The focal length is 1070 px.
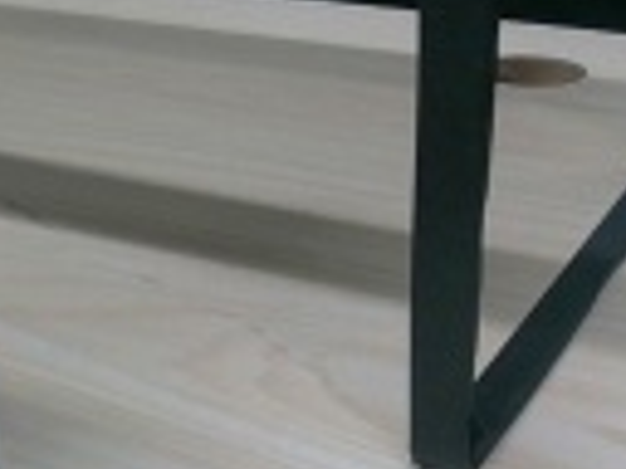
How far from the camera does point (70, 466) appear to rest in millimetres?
176

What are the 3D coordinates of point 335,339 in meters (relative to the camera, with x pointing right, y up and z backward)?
(0.005, -0.021, -0.213)

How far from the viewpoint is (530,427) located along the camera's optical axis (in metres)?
0.182

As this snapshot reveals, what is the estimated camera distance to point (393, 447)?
0.178 m

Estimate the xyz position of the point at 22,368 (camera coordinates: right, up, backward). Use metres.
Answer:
(-0.055, -0.026, -0.205)

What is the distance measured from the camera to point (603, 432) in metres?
0.180

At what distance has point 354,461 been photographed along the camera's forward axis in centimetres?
17.4

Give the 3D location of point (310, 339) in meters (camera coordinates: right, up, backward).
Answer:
(0.000, -0.021, -0.214)

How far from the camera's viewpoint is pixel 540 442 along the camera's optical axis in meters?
0.177

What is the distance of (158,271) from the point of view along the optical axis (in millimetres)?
244

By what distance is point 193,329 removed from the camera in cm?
21.9

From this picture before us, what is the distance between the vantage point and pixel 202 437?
0.183 m
